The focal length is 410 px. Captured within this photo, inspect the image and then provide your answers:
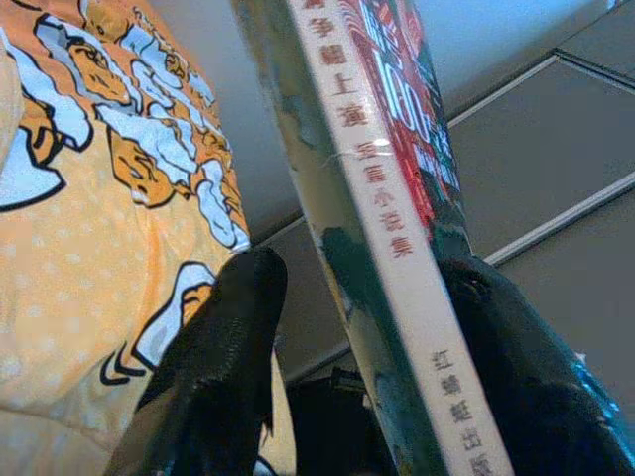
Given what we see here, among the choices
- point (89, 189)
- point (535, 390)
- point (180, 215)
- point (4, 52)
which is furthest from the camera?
point (180, 215)

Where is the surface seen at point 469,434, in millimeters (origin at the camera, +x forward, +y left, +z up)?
(61, -23, -29)

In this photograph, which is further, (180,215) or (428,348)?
(180,215)

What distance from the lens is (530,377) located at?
0.213 ft

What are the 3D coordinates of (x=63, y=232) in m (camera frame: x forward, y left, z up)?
(0.342, 0.221, 0.009)

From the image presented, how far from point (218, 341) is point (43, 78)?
0.51 meters

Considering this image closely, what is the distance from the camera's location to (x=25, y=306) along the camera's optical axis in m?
0.28

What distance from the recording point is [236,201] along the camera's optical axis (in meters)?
0.83

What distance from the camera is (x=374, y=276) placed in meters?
0.07

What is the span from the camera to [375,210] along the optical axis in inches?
2.67

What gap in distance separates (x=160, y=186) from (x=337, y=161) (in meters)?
0.53

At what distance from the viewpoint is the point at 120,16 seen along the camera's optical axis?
73.9cm

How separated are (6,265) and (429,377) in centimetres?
32.3

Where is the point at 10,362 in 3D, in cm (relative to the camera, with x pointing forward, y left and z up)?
(25.4, 19.7, -7.6)

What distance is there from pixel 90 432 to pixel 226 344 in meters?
0.29

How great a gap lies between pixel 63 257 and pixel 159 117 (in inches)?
17.92

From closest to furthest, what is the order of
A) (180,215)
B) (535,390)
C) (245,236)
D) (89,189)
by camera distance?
1. (535,390)
2. (89,189)
3. (180,215)
4. (245,236)

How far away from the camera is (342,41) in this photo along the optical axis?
0.239 ft

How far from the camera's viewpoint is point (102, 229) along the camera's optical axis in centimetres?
38.8

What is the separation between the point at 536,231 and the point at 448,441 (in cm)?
134.5

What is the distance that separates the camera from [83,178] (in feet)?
1.32

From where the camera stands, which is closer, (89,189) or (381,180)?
(381,180)
